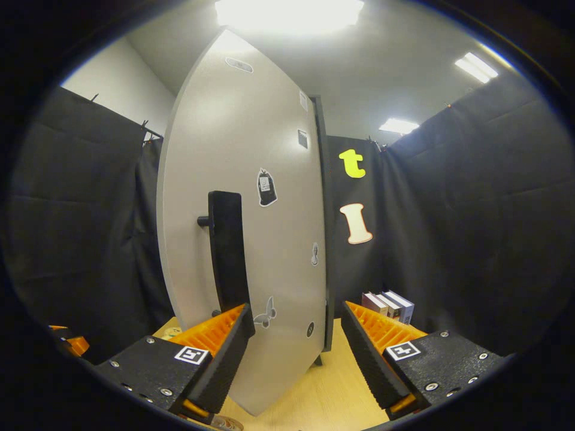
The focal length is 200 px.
Question: What's the distance from my viewpoint to point [410, 285]? Roughly is fine.
Answer: Roughly 87 centimeters.

Question: What's the distance from my viewpoint to point [421, 234]? Roughly is fine.
Answer: Roughly 89 centimeters.

Question: What's the distance from my viewpoint to point [435, 175]? Roughly is fine.
Answer: Roughly 79 centimeters.

